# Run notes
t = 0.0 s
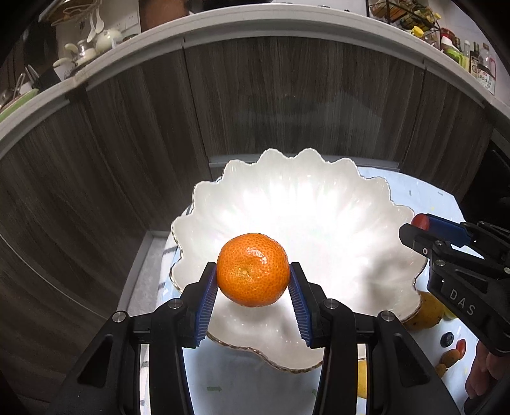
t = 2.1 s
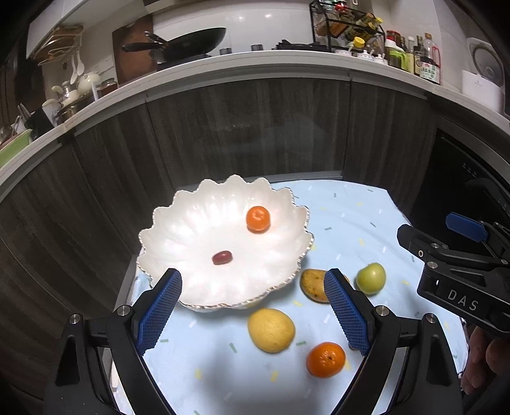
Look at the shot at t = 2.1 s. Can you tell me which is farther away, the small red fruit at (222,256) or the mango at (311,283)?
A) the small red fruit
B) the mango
A
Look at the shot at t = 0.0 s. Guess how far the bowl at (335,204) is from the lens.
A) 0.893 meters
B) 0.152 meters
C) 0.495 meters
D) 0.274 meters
D
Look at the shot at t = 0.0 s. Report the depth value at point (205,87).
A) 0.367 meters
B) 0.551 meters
A
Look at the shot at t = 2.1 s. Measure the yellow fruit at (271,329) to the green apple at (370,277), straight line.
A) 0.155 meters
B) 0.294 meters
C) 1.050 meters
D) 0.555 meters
A
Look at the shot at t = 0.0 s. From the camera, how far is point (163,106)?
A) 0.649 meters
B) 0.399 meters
B
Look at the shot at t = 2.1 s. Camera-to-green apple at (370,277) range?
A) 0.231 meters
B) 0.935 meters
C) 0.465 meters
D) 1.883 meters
A
